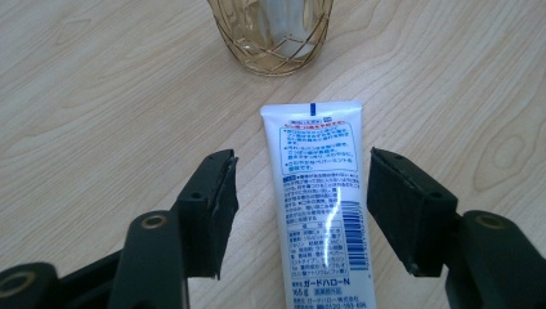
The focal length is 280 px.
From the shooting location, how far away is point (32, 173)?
18.3 cm

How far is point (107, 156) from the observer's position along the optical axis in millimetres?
182

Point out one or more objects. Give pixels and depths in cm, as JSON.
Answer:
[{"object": "white toothpaste tube", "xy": [318, 206], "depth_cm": 13.5}]

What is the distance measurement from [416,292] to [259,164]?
0.11m

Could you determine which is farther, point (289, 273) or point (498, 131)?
point (498, 131)

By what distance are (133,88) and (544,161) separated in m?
0.26

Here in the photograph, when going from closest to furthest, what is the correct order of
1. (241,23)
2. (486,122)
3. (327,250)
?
(327,250) < (241,23) < (486,122)

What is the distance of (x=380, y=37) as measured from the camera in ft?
0.63

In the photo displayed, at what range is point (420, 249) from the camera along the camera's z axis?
0.235 ft

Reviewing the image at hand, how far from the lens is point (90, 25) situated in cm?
21.4

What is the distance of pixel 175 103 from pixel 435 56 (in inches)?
7.02

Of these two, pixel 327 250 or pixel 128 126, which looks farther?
pixel 128 126

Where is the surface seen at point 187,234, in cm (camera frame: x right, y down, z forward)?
(-2.2, 2.0, 7.1)

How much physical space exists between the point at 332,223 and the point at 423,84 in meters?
0.12

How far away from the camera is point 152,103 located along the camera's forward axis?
0.627 feet

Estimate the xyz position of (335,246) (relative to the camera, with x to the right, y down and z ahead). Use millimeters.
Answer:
(28, 42, 127)

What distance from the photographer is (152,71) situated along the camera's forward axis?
198 millimetres

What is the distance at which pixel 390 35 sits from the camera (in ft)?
0.63
